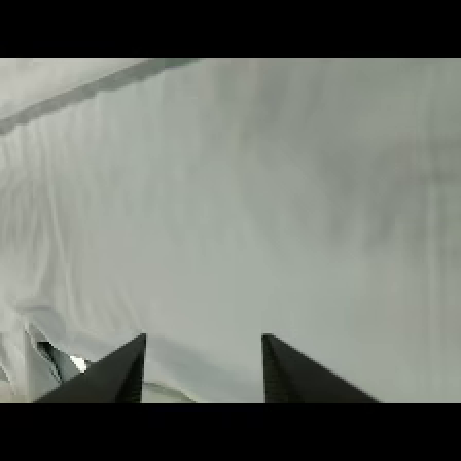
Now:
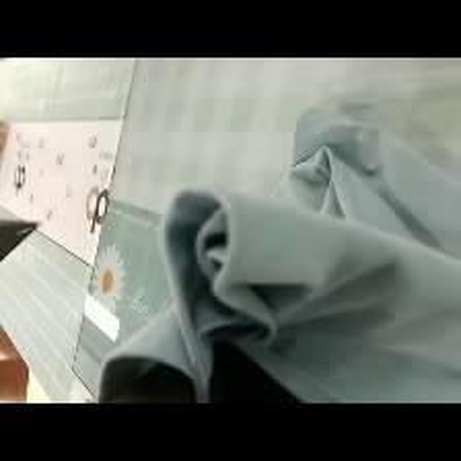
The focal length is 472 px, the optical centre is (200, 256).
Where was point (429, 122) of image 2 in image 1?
out of view
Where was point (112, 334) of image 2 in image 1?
out of view
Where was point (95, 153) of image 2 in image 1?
out of view
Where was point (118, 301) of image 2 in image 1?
out of view
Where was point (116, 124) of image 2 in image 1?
out of view
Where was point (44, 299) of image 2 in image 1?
out of view
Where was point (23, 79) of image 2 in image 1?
out of view
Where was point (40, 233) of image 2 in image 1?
out of view
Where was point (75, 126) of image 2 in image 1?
out of view
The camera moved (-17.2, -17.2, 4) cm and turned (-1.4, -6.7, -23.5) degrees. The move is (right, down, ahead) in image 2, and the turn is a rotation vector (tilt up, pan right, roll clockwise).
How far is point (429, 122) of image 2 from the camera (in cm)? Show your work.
Same point in image 1: out of view, so can't triangulate
Depth by eye ~ 35.9 cm
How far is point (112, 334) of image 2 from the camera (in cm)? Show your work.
Same point in image 1: out of view, so can't triangulate
Depth by eye ~ 76.6 cm
